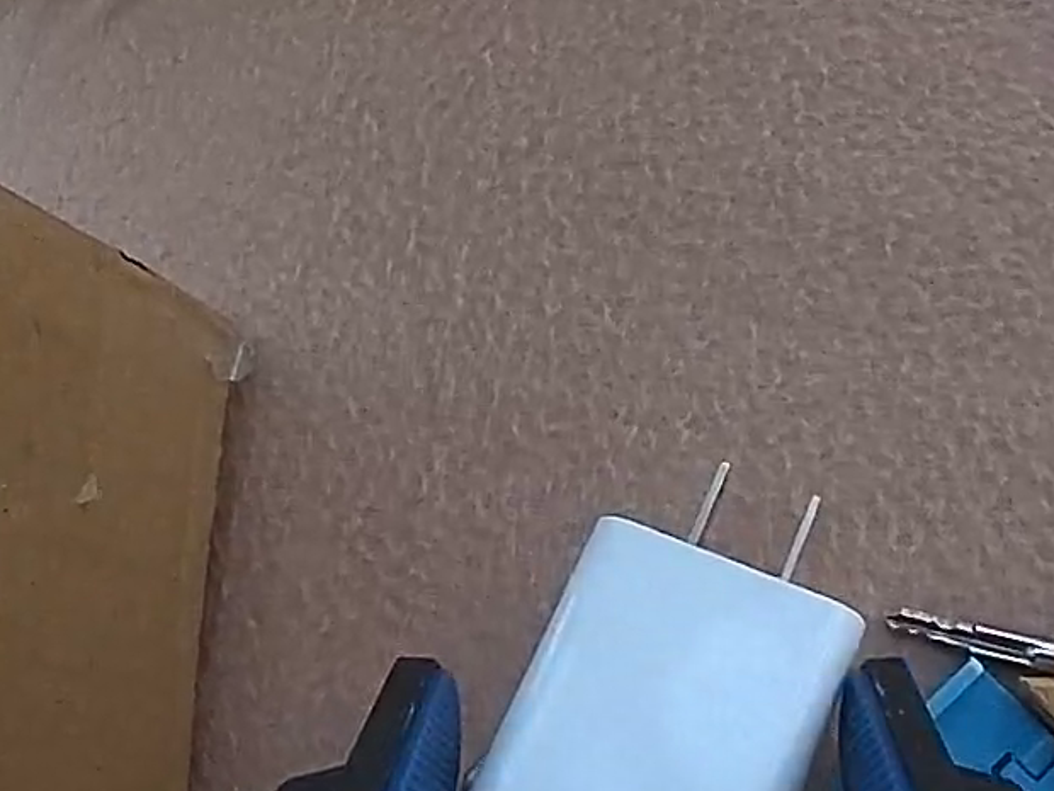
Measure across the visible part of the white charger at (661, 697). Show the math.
Real span: about 3.3 cm
Edge pixels: (539, 644), (810, 763)
Span in pixels = sqrt((810 - 539)^2 + (763 - 644)^2) = 296 px
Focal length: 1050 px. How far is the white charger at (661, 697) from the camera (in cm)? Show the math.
Distance = focal length * real span / span in pixels = 1050 * 3.3 / 296 = 11.7 cm
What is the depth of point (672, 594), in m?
0.117
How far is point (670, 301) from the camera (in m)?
0.153
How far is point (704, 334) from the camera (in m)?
0.150
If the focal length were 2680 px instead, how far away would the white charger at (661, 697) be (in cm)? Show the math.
Distance = focal length * real span / span in pixels = 2680 * 3.3 / 296 = 29.9 cm
